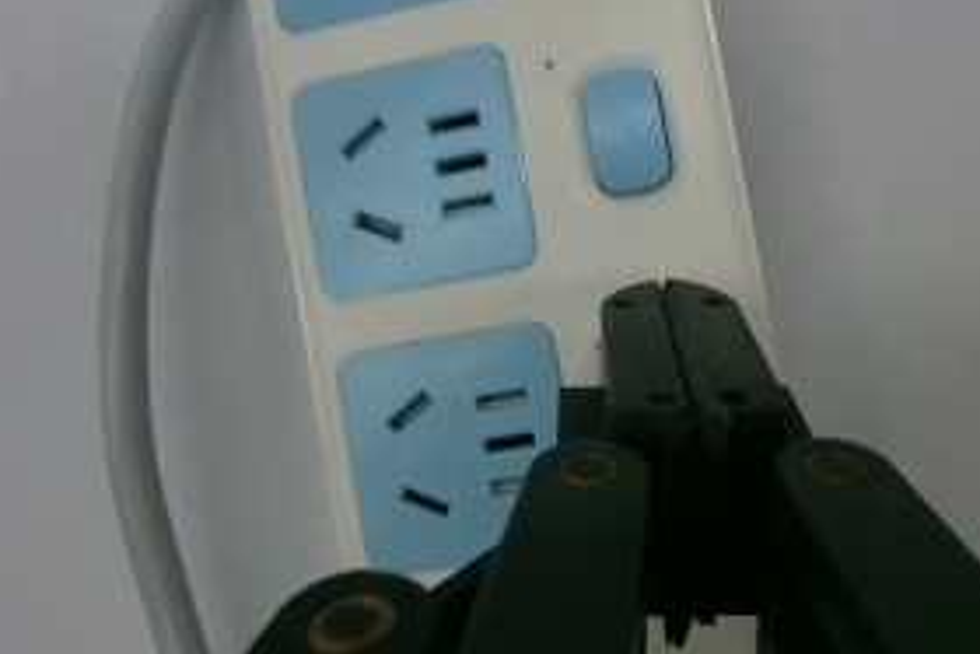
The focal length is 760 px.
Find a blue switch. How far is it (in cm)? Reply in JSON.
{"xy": [624, 131], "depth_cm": 11.0}
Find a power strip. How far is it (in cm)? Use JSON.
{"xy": [708, 68], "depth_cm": 11.1}
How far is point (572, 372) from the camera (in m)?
0.112
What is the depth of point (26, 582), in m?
0.152
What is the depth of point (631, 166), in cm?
11.0
